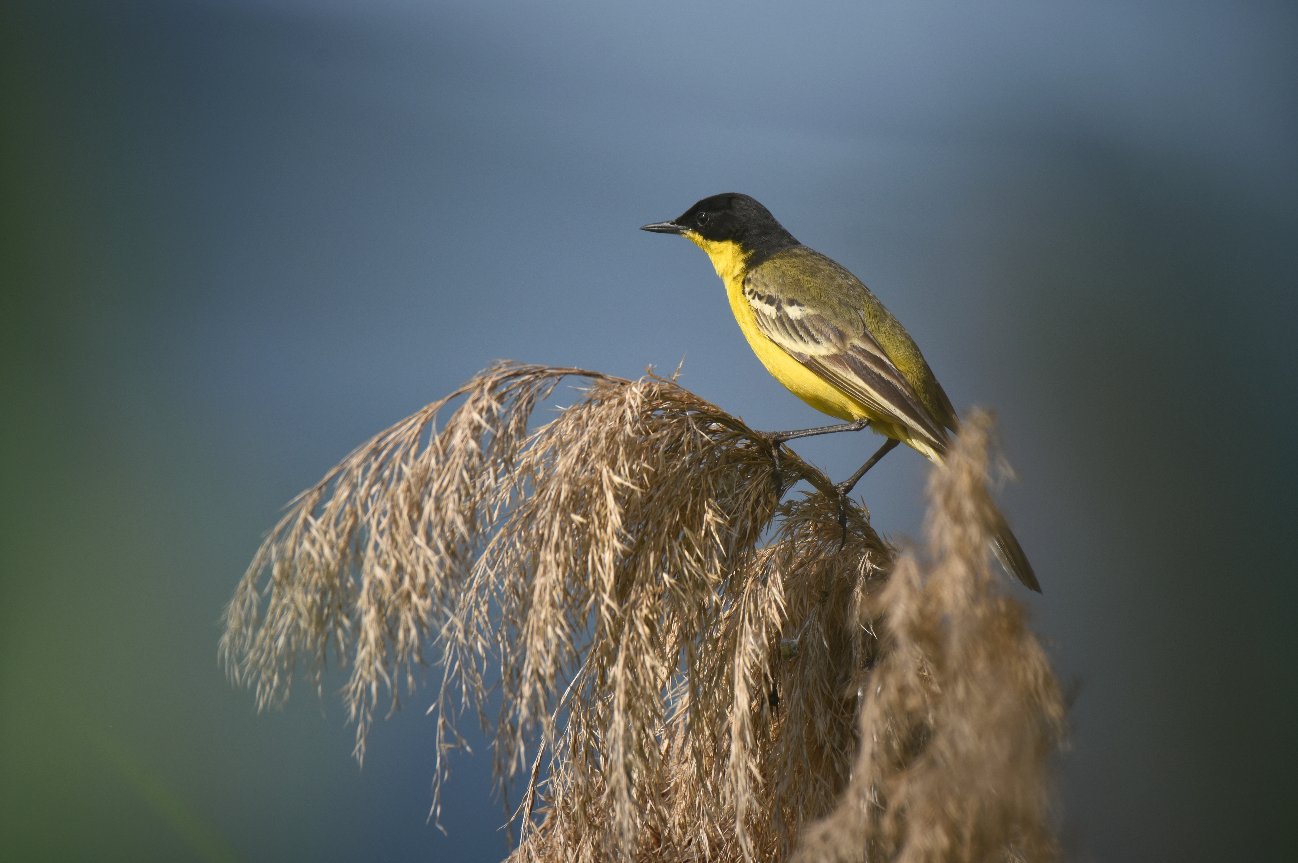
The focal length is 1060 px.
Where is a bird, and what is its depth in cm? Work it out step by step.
Position in the image: (827, 340)
Endpoints: (698, 204), (1037, 589)
Size in the image = sqrt((1037 - 698)**2 + (589 - 204)**2) = 513 px
Real size ~ 15.3 cm
Depth = focal length * real size / size in the image = 1060 * 15.3 / 513 = 31.6 cm
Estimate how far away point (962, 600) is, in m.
0.18
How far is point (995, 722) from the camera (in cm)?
18.0
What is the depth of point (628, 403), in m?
0.22
